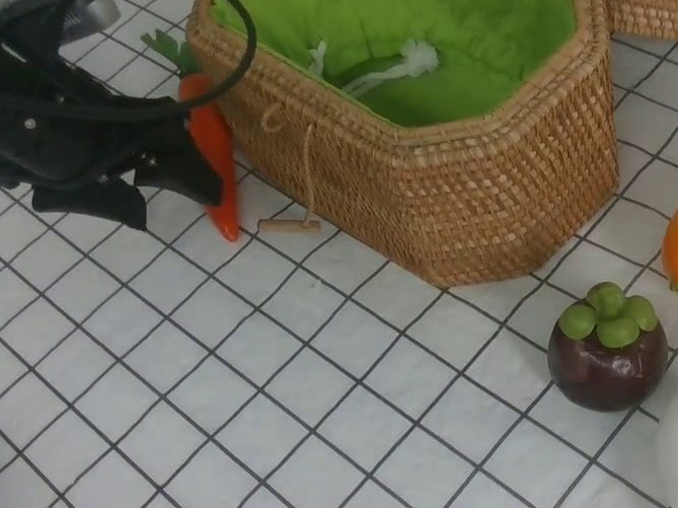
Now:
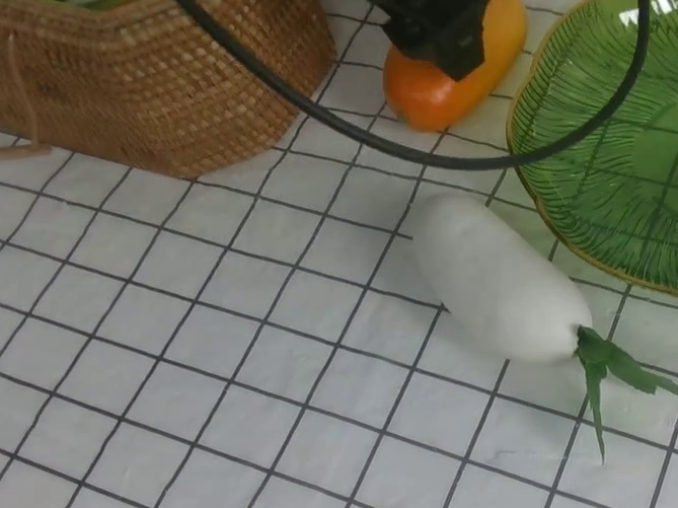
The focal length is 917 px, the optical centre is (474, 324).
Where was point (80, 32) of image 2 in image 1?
[375, 144]
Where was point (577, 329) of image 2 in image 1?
out of view
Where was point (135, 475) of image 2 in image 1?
out of view
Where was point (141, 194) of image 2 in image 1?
[392, 291]
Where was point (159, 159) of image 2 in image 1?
[417, 265]
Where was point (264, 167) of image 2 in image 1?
[516, 294]
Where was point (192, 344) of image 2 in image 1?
[403, 470]
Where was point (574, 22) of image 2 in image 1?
out of view
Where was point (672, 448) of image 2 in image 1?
out of view
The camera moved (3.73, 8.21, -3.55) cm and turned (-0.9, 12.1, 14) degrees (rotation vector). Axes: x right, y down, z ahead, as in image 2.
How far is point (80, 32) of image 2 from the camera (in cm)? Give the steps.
Same point in image 1: (375, 144)
Lens distortion: small
With the camera's turn undone = (375, 144) rotated by (0.9, -12.1, -14) degrees = (127, 175)
Disparity in y = 175 - 32 = 143 px
Pixels from centre = 175 - 324 = -149 px
Depth = (focal length * move down - pixels from centre * move ahead) / disparity = (917 * 8.21 - (-149) * (-3.55)) / 143 = (7528.57 - 528.95) / 143 = 6999.62 / 143 = 48.9 cm
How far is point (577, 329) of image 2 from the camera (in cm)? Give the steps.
Same point in image 1: out of view, so can't triangulate
Depth by eye: about 45.1 cm
